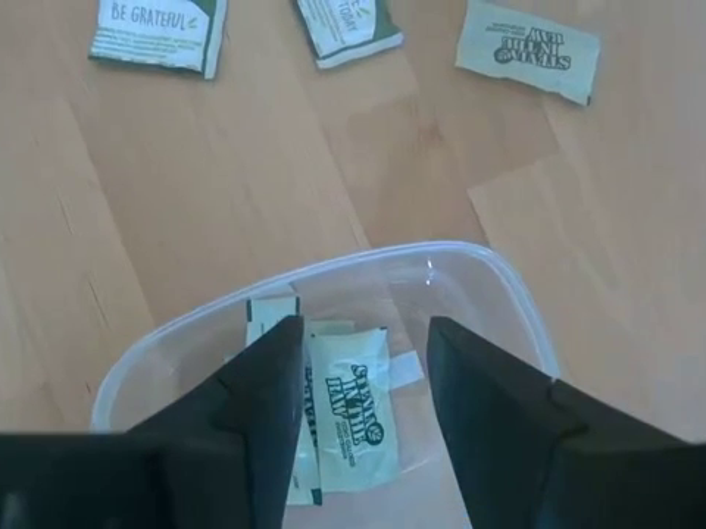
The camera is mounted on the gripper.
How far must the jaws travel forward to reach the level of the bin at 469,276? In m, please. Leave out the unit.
0.091

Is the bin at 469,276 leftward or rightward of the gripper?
right

